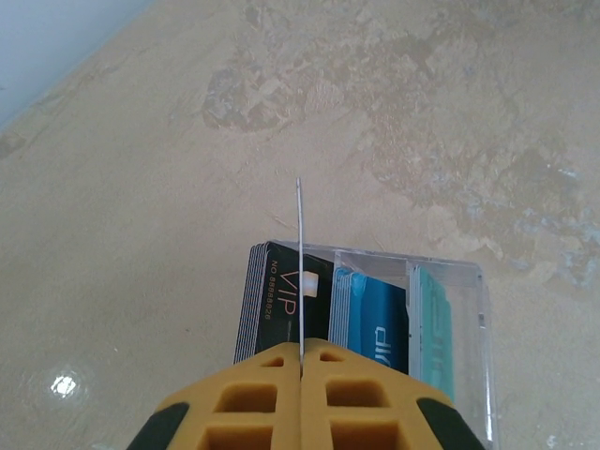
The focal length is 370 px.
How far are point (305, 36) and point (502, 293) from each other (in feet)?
0.787

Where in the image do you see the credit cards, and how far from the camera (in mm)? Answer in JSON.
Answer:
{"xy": [385, 323], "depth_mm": 161}

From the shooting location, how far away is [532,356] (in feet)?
0.634

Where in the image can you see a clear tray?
(483, 319)

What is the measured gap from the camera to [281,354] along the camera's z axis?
82 millimetres

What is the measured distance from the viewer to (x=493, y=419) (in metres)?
0.185

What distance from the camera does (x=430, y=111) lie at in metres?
0.256

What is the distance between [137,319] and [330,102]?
0.200m

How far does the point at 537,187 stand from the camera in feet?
0.740

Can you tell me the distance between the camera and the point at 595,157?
0.227 metres

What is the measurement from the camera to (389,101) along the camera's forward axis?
0.263 metres

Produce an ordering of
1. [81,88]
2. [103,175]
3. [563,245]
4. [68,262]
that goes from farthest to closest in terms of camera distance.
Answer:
1. [81,88]
2. [103,175]
3. [68,262]
4. [563,245]

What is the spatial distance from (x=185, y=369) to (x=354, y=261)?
124 millimetres

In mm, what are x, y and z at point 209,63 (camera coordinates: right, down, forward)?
(-72, -132, 301)

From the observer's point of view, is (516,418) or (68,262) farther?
(68,262)

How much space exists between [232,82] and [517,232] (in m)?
0.230

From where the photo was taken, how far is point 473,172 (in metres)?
0.235

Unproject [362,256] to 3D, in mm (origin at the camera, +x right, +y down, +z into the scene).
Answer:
(31, 16, 170)

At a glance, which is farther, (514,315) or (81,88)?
(81,88)
